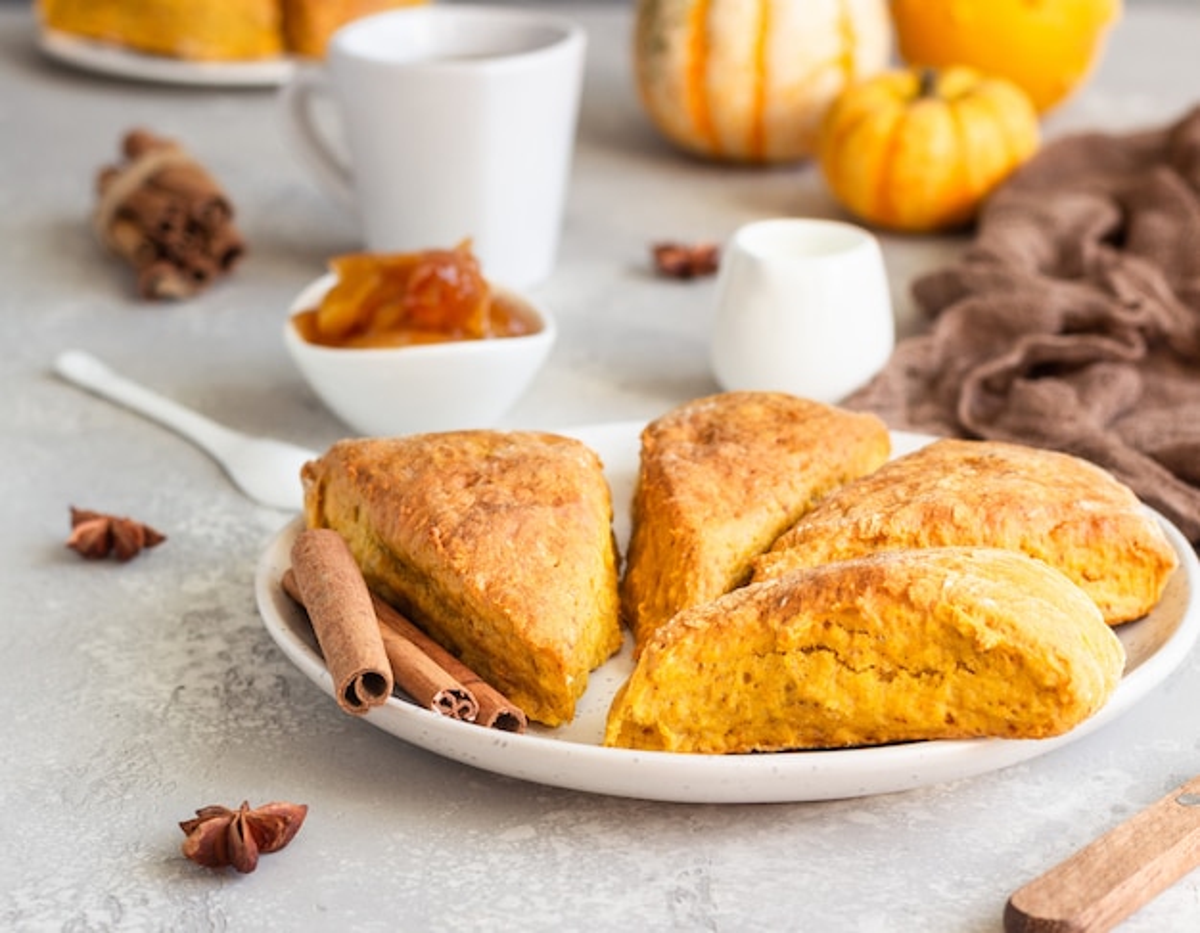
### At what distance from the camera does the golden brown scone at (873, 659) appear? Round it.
59 cm

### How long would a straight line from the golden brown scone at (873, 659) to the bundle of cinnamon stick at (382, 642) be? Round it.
11 cm

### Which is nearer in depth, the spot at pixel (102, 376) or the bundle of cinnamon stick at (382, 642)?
The bundle of cinnamon stick at (382, 642)

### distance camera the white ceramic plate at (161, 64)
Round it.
110 cm

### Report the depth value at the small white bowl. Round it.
76 cm

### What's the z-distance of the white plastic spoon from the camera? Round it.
79 cm

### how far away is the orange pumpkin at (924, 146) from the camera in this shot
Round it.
92 cm

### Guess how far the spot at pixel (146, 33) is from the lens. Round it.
110 cm

